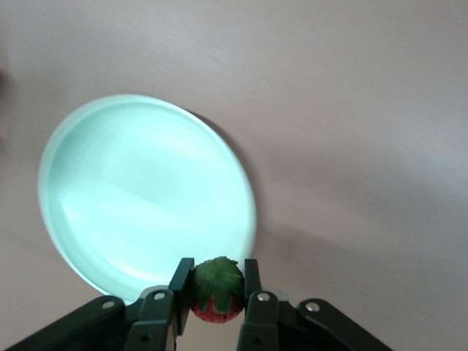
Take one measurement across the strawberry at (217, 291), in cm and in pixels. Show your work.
Actual size ≈ 3.1 cm
Edges: (217, 257), (217, 322)
Size in pixels = 322 - 257 = 65 px
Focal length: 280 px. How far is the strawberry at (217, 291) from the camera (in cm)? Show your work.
Distance = focal length * actual size / size in pixels = 280 * 3.1 / 65 = 13.4 cm
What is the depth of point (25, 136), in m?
0.280
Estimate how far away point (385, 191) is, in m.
0.239
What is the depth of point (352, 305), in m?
0.268
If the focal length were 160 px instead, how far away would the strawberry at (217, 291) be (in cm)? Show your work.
Distance = focal length * actual size / size in pixels = 160 * 3.1 / 65 = 7.6 cm
